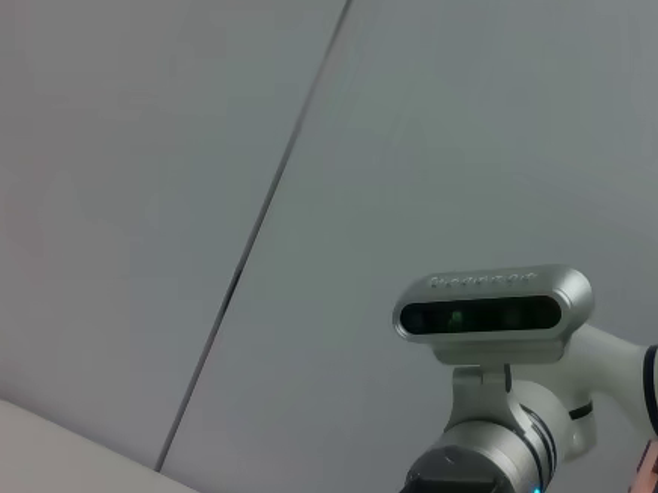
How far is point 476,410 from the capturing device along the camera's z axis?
20.49 inches

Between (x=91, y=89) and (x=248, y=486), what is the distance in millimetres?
412

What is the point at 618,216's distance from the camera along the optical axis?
0.821 metres

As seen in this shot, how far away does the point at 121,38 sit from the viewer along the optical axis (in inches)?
35.44

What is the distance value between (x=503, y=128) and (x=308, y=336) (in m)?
0.262

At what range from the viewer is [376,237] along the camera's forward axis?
849 mm

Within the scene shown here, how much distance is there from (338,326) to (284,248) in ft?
0.294

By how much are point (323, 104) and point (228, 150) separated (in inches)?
3.96

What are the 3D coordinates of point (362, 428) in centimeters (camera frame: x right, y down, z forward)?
(3.1, 16.7, 84.4)

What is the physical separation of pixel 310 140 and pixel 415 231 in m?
0.131

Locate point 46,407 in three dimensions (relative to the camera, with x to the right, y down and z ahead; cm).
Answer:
(-27.3, 15.6, 89.1)

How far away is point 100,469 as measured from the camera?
0.804 m

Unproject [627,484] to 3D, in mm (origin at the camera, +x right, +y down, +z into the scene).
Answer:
(258, 207, 813)

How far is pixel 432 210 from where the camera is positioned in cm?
84.3

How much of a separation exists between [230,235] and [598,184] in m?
0.339

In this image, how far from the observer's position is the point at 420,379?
838 millimetres

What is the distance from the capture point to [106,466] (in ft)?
2.685

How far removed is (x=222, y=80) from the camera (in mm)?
881
